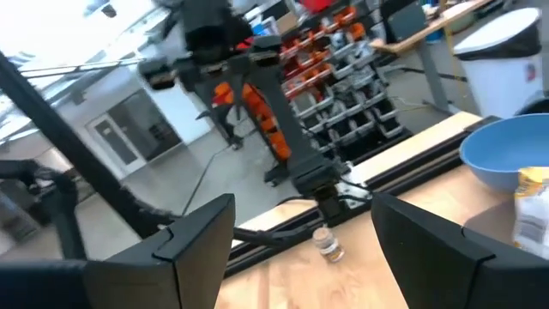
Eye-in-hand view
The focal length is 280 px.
### checking depth order, pixel (369, 78) or pixel (328, 279) nearer the camera?
pixel (328, 279)

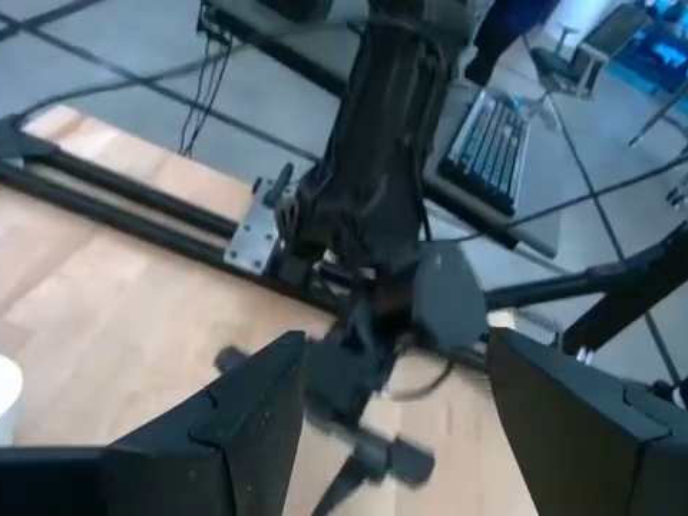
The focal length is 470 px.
### checking depth order, pixel (574, 132) or pixel (192, 146) nearer the camera?
pixel (192, 146)

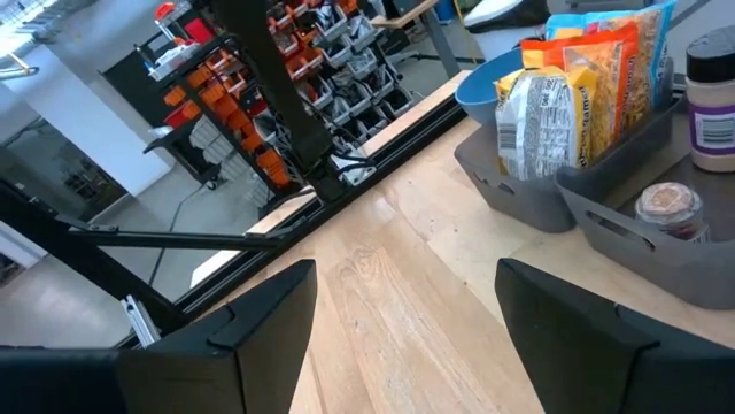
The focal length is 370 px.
### checking depth order, pixel (431, 178) or pixel (324, 37) nearer the camera?
pixel (431, 178)

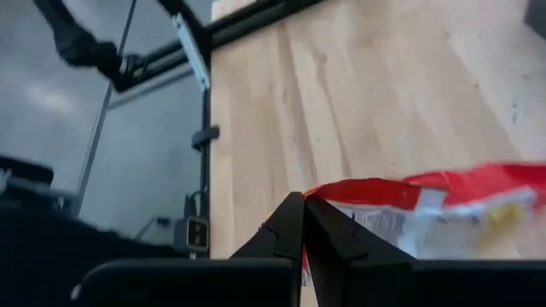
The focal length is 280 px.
### checking depth order, pixel (392, 111) or pixel (261, 151) nearer the camera?
pixel (392, 111)

